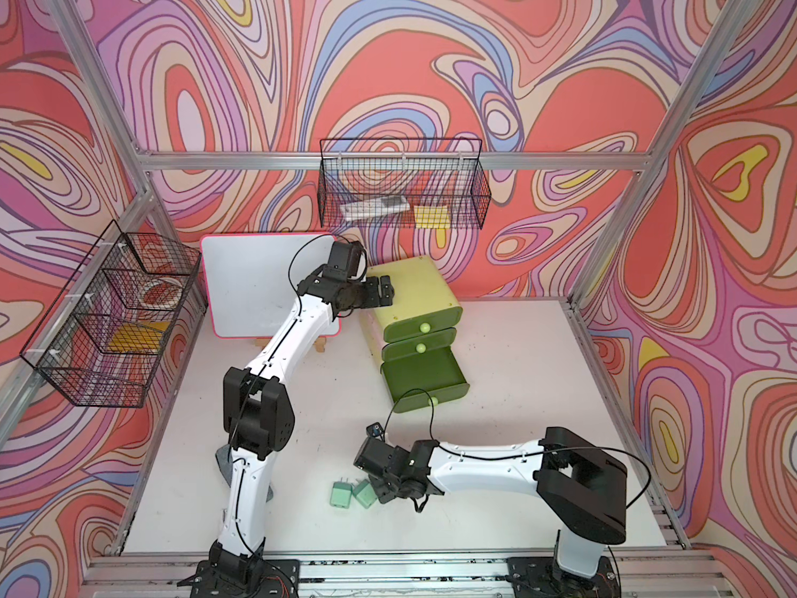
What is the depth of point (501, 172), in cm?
96.3
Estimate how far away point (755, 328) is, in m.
0.675
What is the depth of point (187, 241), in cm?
107.3
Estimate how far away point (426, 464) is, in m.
0.608
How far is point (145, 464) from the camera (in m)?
0.949
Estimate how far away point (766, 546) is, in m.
0.665
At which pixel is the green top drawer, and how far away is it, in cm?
(447, 317), 92.2 cm
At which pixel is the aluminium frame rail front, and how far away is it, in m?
(143, 585), 0.760 m
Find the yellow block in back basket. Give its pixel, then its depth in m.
(430, 214), 0.922 m
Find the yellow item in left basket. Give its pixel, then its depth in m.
(131, 337), 0.729 m
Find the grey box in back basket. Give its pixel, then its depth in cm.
(359, 208), 90.6 cm
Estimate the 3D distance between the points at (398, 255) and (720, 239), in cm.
70.9
